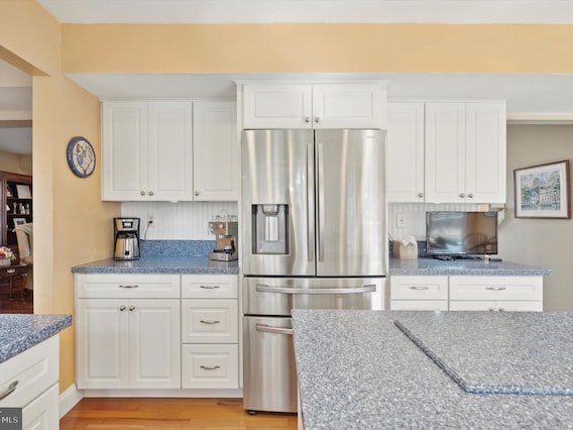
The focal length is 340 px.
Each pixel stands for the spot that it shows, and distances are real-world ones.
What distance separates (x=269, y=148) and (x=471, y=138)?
164 cm

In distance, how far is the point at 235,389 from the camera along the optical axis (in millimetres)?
2421

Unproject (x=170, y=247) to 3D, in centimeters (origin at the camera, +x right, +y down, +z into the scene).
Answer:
(-102, 29, 300)

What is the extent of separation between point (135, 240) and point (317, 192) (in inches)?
62.3

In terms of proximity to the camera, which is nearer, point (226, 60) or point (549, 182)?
point (226, 60)

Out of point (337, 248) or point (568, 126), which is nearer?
point (337, 248)

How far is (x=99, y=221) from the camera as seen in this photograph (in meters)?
2.71

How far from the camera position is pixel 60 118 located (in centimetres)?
224

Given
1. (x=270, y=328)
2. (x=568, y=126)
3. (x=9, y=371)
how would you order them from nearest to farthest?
(x=9, y=371)
(x=270, y=328)
(x=568, y=126)

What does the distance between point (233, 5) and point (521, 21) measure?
1.86 meters

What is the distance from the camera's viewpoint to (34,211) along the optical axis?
2153 mm

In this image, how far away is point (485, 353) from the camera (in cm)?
91

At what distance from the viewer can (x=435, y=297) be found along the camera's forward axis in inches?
94.4

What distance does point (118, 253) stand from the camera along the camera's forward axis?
8.99 ft

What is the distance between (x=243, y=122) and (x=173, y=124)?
2.37 ft

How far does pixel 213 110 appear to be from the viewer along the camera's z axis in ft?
8.94

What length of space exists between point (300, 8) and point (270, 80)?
457mm

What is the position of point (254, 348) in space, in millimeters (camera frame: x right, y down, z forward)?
(-212, 885, 2275)

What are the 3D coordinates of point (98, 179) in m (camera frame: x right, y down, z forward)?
(-1.49, -0.28, 2.68)

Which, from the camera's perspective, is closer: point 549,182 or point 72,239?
point 72,239

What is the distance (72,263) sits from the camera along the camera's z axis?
7.72 ft

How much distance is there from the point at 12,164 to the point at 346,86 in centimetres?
712

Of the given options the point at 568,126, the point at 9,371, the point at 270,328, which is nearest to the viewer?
the point at 9,371
